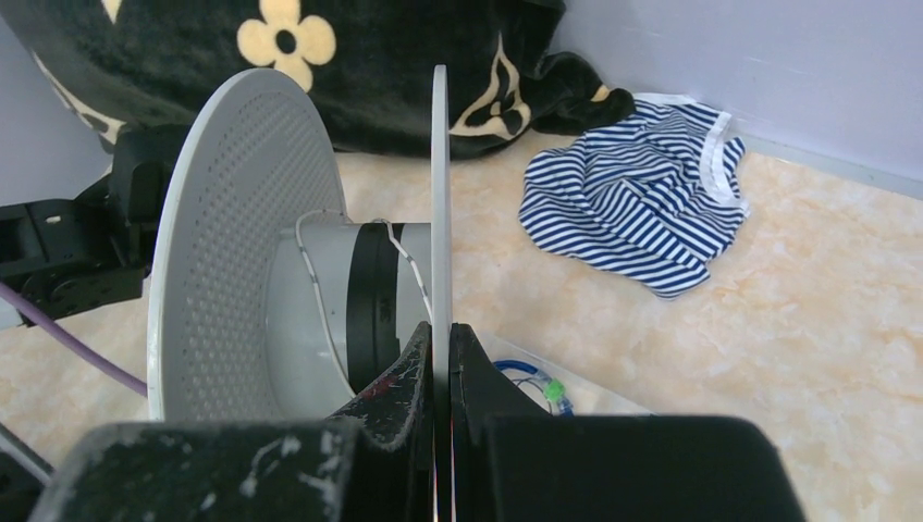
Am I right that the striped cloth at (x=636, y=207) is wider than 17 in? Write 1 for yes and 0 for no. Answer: 0
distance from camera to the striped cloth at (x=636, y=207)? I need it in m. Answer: About 0.489 m.
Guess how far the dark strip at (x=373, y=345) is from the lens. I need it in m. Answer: I'd estimate 0.159 m.
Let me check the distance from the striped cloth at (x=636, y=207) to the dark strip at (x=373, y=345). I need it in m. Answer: roughly 0.401 m
